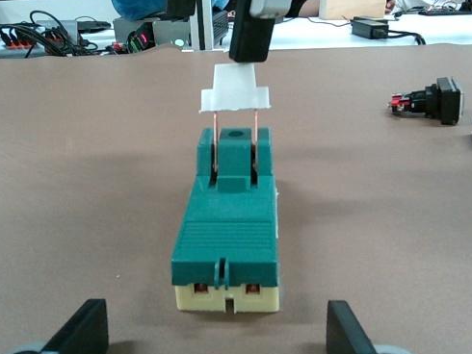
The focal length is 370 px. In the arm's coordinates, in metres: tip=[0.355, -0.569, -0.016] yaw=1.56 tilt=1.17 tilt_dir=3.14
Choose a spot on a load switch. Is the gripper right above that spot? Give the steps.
Load switch: pixel (226, 224)
Where the gripper would land: (216, 321)
Gap right in the image ≈ 0.006 m
Gap up in the image ≈ 0.022 m
Image right, in the arm's axes = (cos(yaw), sin(yaw)) = (cos(1.56), sin(1.56)) = (0.011, 1.000)
Image up, in the arm's axes = (-sin(yaw), cos(yaw)) = (-1.000, 0.011)
Move = gap right × image right + gap up × image up = 0.006 × (0.011, 1.000) + 0.022 × (-1.000, 0.011) = (-0.022, 0.006) m
Goal = tip + move = (0.355, -0.569) + (-0.022, 0.006) = (0.333, -0.563) m
Distance to move = √((-0.022)² + 0.006²) = 0.023 m
Lined up (within 0.02 m)? 0.023 ≥ 0.02, so no
